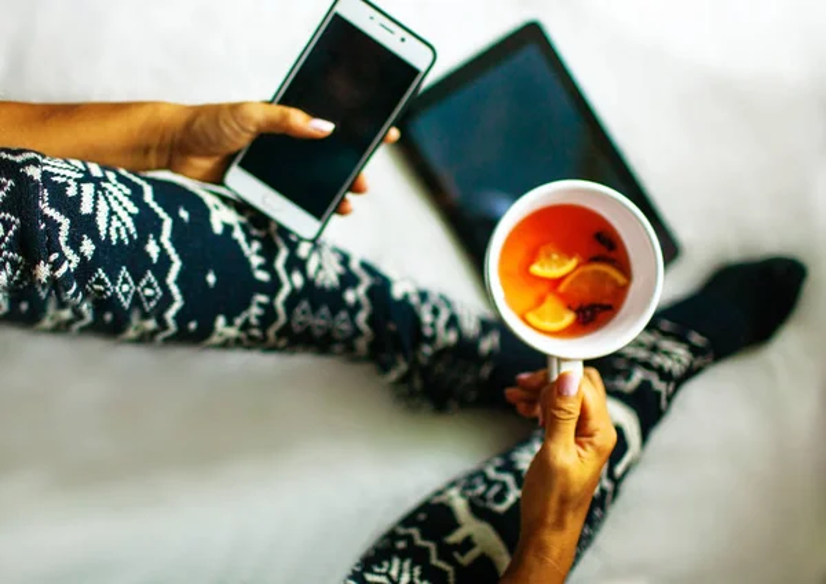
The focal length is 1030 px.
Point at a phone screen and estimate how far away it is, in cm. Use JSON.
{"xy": [340, 101], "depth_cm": 64.6}
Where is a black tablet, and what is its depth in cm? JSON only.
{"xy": [511, 138], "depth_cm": 77.7}
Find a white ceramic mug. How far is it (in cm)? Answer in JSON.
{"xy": [639, 272], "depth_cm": 57.2}
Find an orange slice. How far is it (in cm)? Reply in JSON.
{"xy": [594, 283], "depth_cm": 58.4}
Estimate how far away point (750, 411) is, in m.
0.78
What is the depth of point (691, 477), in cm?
77.3
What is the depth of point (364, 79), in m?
0.65
